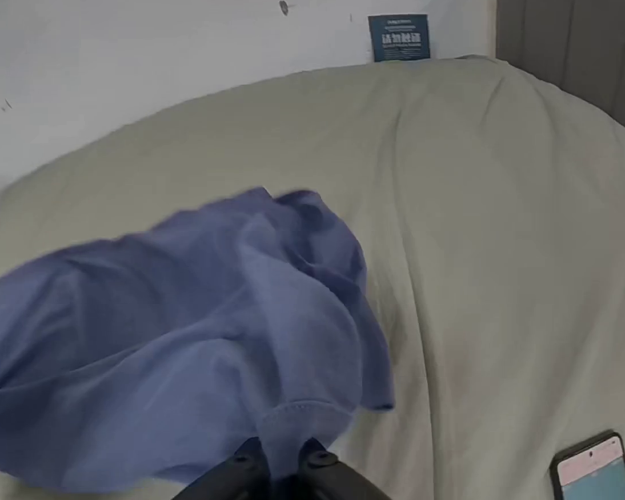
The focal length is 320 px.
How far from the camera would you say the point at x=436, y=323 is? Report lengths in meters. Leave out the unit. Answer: 0.259
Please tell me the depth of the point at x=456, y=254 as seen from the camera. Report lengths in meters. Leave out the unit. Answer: 0.301
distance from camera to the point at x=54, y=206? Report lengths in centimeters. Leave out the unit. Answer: 56.3
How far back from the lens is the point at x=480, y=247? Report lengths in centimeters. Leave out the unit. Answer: 30.1
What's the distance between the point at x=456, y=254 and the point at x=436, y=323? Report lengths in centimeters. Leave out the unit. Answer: 8.0
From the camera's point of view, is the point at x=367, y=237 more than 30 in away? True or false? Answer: false
